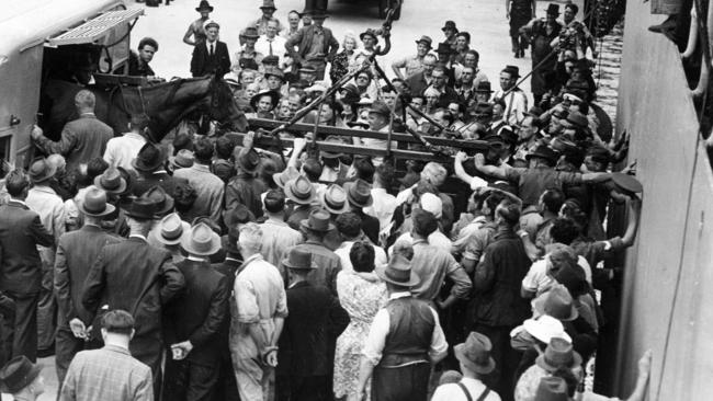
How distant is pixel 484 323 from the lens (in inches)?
400

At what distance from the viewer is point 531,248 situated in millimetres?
10000

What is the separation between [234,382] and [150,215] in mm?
1383

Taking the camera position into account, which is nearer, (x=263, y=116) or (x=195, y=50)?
(x=263, y=116)

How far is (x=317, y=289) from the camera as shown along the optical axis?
9383 mm

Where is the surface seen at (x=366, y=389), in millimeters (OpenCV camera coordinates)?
(72, 1311, 9188)

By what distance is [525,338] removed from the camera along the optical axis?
8156 mm

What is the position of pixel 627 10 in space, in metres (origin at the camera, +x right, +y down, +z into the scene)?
(3.43, -2.40, 16.75)

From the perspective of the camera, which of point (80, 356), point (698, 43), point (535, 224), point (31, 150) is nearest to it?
point (80, 356)

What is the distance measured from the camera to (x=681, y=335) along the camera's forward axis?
6609mm

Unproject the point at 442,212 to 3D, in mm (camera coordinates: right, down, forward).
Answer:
(727, 97, 11195)

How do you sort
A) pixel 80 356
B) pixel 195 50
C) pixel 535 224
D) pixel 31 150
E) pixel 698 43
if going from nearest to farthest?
pixel 80 356
pixel 698 43
pixel 535 224
pixel 31 150
pixel 195 50

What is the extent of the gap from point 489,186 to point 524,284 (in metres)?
2.03

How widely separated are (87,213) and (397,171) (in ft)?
14.8

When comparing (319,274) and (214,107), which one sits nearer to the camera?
(319,274)

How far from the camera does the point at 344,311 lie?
9.74 m

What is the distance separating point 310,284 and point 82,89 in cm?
516

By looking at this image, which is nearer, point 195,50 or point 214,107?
point 214,107

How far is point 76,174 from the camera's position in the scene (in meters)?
10.9

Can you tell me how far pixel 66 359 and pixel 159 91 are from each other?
456 cm

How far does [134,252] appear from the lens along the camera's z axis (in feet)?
29.2

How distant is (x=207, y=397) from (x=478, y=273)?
2238 mm

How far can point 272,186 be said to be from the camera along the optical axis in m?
11.9
